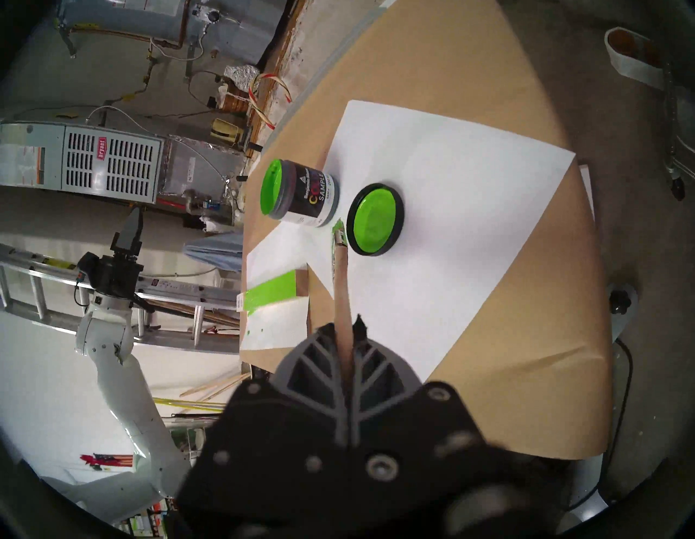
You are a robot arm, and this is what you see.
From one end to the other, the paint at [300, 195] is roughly 10.0 centimeters.
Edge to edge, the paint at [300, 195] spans 6.7 centimeters.
